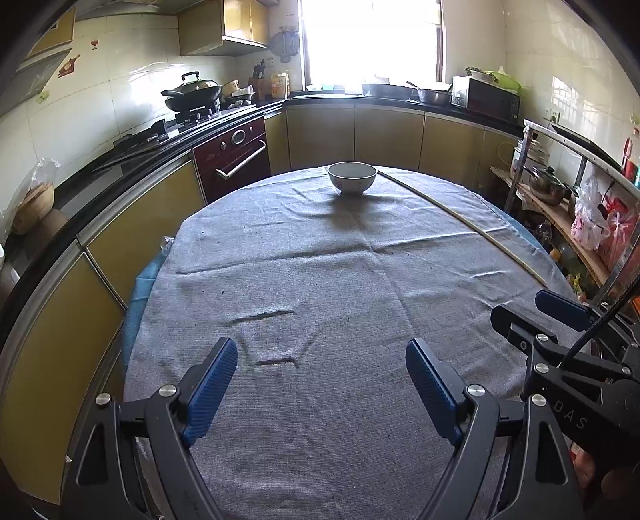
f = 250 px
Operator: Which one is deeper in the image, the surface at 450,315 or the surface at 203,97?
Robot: the surface at 203,97
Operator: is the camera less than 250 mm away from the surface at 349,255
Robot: no
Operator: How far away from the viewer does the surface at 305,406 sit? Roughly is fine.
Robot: 232 mm
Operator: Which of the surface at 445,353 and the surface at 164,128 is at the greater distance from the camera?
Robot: the surface at 164,128
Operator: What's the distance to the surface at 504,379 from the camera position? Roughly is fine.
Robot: 225 mm
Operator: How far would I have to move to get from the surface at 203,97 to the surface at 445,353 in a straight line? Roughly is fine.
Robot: 1262 mm
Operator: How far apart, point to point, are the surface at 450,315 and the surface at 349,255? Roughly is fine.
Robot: 185 mm
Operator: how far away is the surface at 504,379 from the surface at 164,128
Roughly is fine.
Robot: 1066 mm
